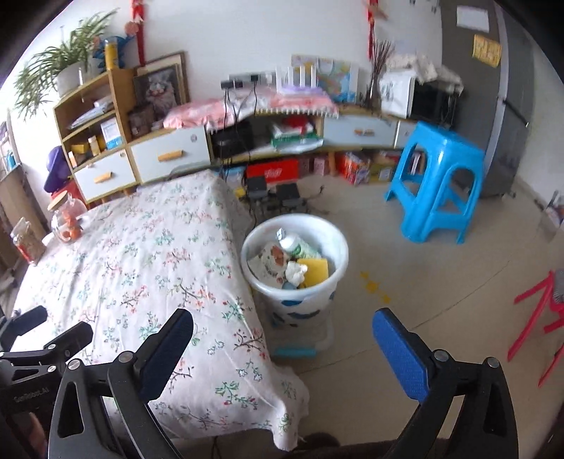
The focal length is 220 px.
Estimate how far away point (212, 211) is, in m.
0.447
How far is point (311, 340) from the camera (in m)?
0.437
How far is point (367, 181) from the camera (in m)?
1.130
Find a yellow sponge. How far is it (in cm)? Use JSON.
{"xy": [318, 268], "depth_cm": 42.2}
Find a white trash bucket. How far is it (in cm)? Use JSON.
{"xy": [302, 306], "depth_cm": 36.2}
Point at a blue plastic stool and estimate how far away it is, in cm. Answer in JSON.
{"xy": [449, 153], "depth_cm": 57.5}
